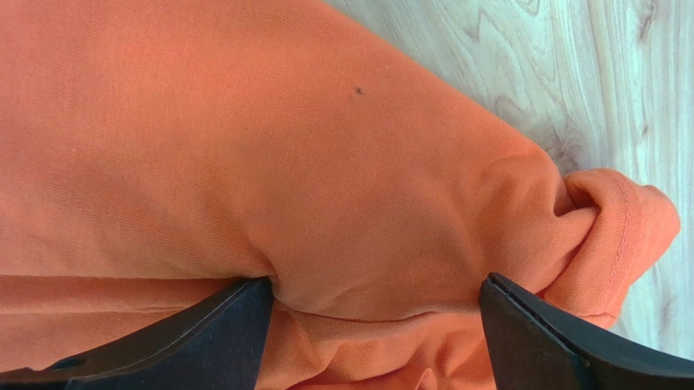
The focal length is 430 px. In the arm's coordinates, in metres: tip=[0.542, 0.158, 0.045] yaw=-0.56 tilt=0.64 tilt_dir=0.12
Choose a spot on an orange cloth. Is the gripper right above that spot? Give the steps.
Orange cloth: at (207, 140)
Where the gripper would land: (374, 278)
Error right in the image ≈ -0.043 m
Error up in the image ≈ 0.051 m
Image right, in the arm's axes = (cos(yaw), sin(yaw)) = (cos(-0.56), sin(-0.56)) = (0.847, -0.531)
Image up, in the arm's axes = (-sin(yaw), cos(yaw)) = (0.531, 0.847)
Move = error right × image right + error up × image up = -0.043 × (0.847, -0.531) + 0.051 × (0.531, 0.847) = (-0.009, 0.066) m
Target = tip + move = (0.542, 0.158) + (-0.009, 0.066) = (0.533, 0.224) m
Distance to move = √((-0.009)² + 0.066²) = 0.067 m
Lined up (within 0.02 m)? 0.067 ≥ 0.02, so no
